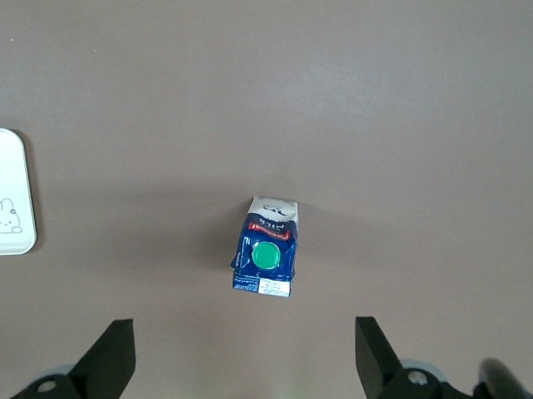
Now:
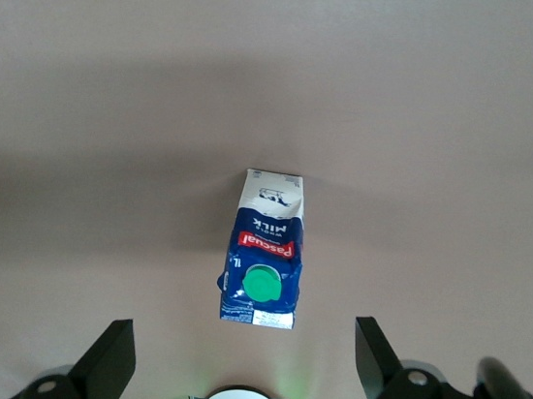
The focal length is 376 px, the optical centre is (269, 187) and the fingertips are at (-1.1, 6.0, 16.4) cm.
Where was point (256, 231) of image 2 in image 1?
[261, 225]
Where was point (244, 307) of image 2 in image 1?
[252, 277]
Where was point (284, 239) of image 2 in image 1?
[282, 231]
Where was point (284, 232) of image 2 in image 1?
[282, 228]
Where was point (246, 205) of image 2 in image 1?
[254, 212]
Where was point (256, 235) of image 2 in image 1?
[261, 226]
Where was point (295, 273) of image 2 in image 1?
[291, 248]
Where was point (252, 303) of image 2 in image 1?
[258, 273]
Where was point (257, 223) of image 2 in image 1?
[262, 221]
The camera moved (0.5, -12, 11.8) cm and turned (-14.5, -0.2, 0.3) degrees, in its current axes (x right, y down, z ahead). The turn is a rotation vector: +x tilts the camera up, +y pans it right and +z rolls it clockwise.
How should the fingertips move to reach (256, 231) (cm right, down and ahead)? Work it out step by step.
In image 1: (261, 225)
Lens distortion: small
Corrected for the turn = (261, 225) rotated by (14.5, 0.2, -0.3) degrees = (262, 129)
Disparity in y = 129 − 231 = -102 px
Pixels from centre = 129 − 187 = -58 px
Depth = (focal length × move down − pixels from centre × move ahead) ÷ disparity = (376 × (-12) − (-58) × 11.8) ÷ (-102) = (-4512 − (-684.4)) ÷ (-102) = -3827.6 ÷ (-102) = 37.5 cm
Right of the camera = (x − centre x) × depth ÷ focal length = (256 − 269) × 37.5 ÷ 376 = -1.3 cm
Down from the camera = (y − centre y) × depth ÷ focal length = (231 − 187) × 37.5 ÷ 376 = 4.4 cm
Offset = (right, down, depth) − fingertips = (-1.3, 4.4, 37.5) − (-1.1, 6.0, 16.4) = (-0.2, -1.6, 21.1) cm
Between the fingers? no
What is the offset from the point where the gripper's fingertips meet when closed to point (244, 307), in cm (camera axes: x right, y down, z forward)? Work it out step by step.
In image 1: (252, 277)
Lens distortion: small
Corrected for the turn = (252, 277) rotated by (14.5, 0.2, -0.3) degrees = (254, 180)
Disparity in y = 180 − 307 = -127 px
Pixels from centre = 180 − 187 = -7 px
Depth = (focal length × move down − pixels from centre × move ahead) ÷ disparity = (376 × (-12) − (-7) × 11.8) ÷ (-127) = (-4512 − (-82.6)) ÷ (-127) = -4429.4 ÷ (-127) = 34.9 cm
Right of the camera = (x − centre x) × depth ÷ focal length = (244 − 269) × 34.9 ÷ 376 = -2.3 cm
Down from the camera = (y − centre y) × depth ÷ focal length = (307 − 187) × 34.9 ÷ 376 = 11.1 cm
Offset = (right, down, depth) − fingertips = (-2.3, 11.1, 34.9) − (-1.1, 6.0, 16.4) = (-1.2, 5.1, 18.5) cm
Between the fingers? no
